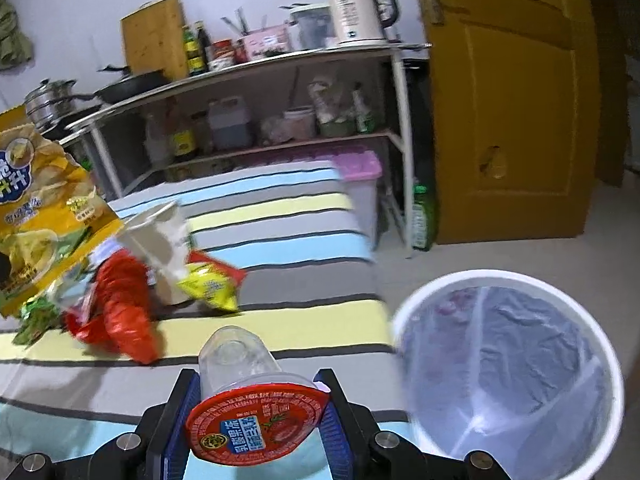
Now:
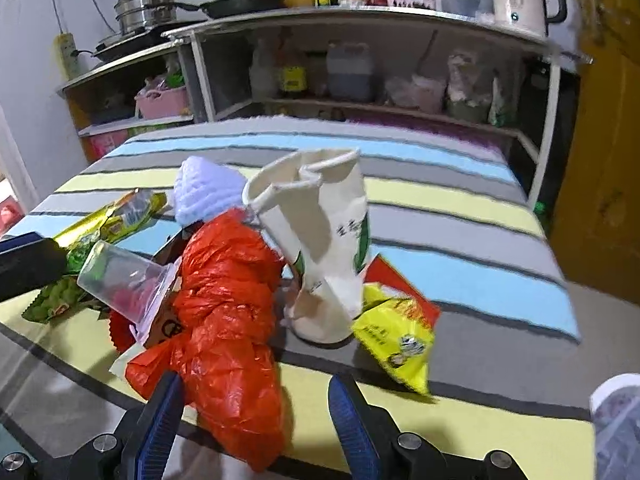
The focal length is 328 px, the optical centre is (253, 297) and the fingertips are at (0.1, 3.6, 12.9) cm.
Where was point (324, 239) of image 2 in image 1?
[168, 251]
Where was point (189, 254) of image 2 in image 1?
[99, 275]
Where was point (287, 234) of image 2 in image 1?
[144, 253]
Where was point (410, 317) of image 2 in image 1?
[210, 272]
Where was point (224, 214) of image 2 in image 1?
[116, 251]
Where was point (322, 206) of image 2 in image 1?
[162, 234]
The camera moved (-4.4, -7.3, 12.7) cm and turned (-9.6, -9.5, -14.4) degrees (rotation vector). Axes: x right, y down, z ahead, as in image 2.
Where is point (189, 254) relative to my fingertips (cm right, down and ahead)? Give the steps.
Same point in image 1: (99, 275)
Lens distortion: too large to triangulate
Depth ≈ 14.3 cm
Right of the camera = (x - centre x) · depth / focal length = (189 - 253) · 14.3 / 328 = -2.8 cm
Down from the camera = (y - centre y) · depth / focal length = (254 - 297) · 14.3 / 328 = -1.9 cm
Offset = (right, down, depth) - fingertips = (-2.8, -1.9, 14.3) - (0.1, 3.6, 12.9) = (-2.9, -5.5, 1.4) cm
Between the fingers? no
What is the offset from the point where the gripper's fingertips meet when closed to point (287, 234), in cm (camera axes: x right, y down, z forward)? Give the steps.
Same point in image 1: (144, 253)
Lens distortion: too large to triangulate
Depth ≈ 11.3 cm
Right of the camera = (x - centre x) · depth / focal length = (287 - 253) · 11.3 / 328 = 1.2 cm
Down from the camera = (y - centre y) · depth / focal length = (234 - 297) · 11.3 / 328 = -2.2 cm
Offset = (right, down, depth) - fingertips = (1.2, -2.2, 11.3) - (0.1, 3.6, 12.9) = (1.1, -5.8, -1.6) cm
Between the fingers? no
